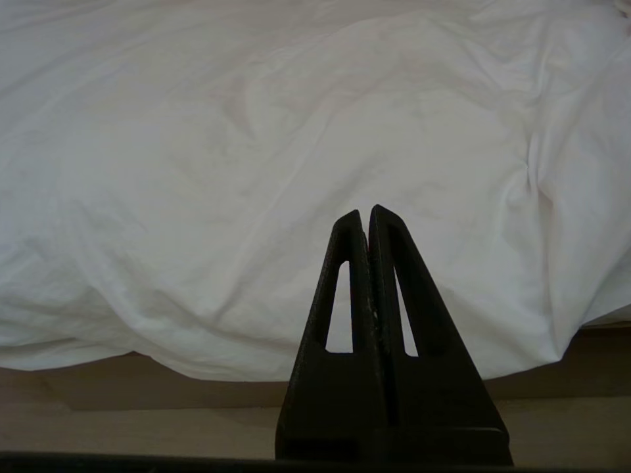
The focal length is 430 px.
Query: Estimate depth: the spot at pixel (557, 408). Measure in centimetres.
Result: 77.3cm.
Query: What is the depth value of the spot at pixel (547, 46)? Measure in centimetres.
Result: 49.4cm.
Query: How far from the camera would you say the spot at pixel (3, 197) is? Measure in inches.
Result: 17.4in.
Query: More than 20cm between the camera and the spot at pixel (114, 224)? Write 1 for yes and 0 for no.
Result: 1
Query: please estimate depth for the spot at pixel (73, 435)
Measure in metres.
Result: 0.794m.
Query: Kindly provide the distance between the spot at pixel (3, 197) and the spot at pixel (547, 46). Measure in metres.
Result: 0.625m.
